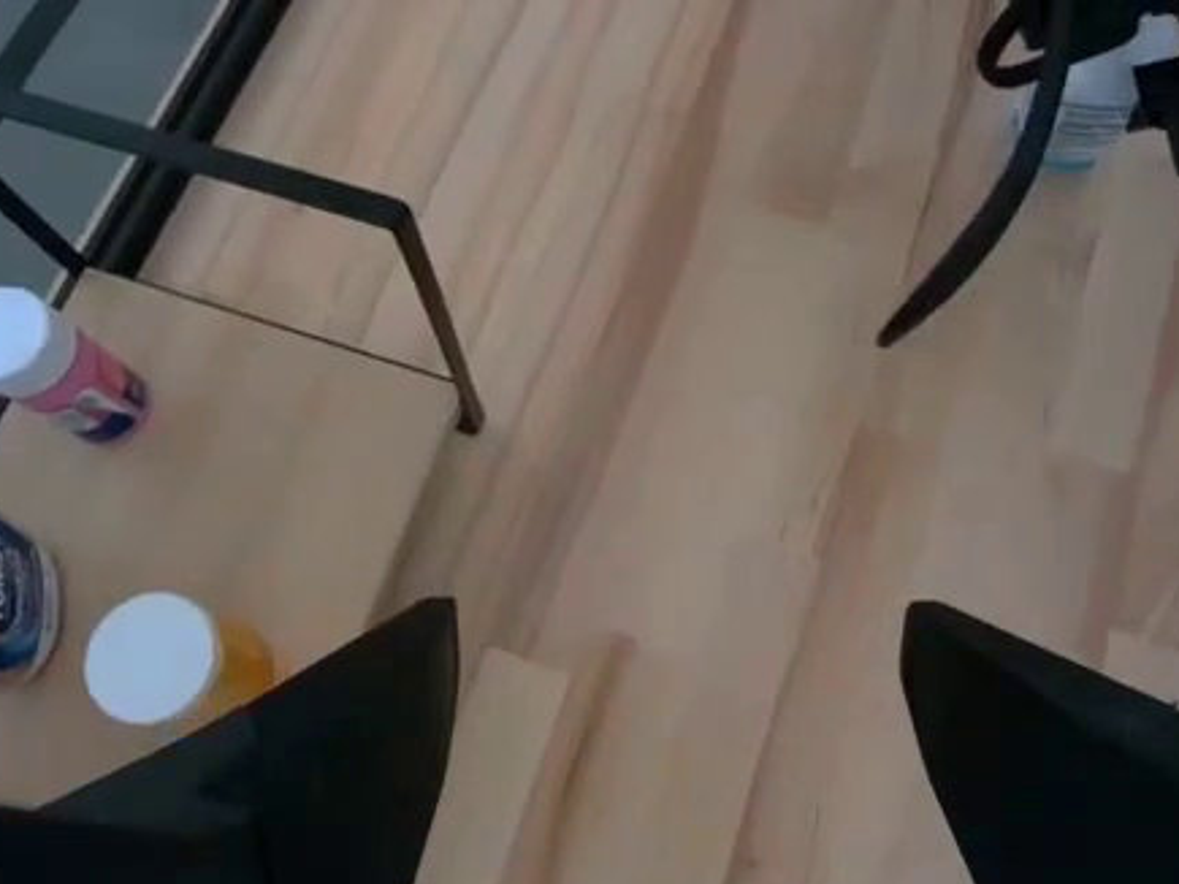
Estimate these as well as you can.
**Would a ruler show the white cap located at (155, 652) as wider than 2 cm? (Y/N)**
Y

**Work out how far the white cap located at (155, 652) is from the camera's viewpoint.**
30.3 cm

